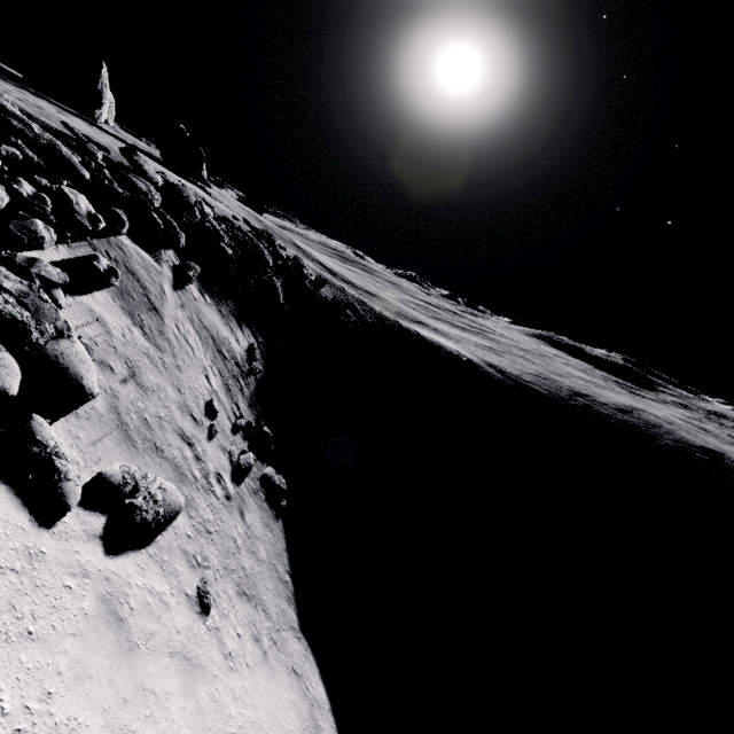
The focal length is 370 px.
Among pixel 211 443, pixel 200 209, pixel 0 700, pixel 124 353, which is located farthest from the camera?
pixel 200 209

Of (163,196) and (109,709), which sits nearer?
(109,709)

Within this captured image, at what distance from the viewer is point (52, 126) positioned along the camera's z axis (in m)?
15.0

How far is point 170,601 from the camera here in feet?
27.3

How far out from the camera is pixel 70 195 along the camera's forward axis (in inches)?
427

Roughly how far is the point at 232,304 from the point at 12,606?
1487 centimetres

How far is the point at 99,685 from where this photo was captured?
6.10 meters

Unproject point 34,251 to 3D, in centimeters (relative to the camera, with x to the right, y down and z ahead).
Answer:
(-856, -297, 946)

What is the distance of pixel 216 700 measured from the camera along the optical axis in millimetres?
8188

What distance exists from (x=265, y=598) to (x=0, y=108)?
16.7m

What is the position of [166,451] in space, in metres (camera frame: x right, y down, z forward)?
(-5.63, 2.37, 10.32)

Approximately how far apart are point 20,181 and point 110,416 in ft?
21.6

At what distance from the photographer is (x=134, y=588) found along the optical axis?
7.60 m

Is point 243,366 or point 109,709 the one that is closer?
point 109,709

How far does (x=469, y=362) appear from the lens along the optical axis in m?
48.6

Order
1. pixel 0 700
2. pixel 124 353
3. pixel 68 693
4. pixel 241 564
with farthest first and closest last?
pixel 241 564 → pixel 124 353 → pixel 68 693 → pixel 0 700

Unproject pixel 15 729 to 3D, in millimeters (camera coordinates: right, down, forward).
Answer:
(-4666, 4818, 4871)

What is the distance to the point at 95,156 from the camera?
45.5 ft

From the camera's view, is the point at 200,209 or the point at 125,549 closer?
the point at 125,549

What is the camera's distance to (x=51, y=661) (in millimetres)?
5613

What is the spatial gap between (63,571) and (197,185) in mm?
59921

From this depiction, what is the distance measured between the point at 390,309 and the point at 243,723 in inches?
2796

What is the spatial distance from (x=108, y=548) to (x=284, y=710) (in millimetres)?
7042
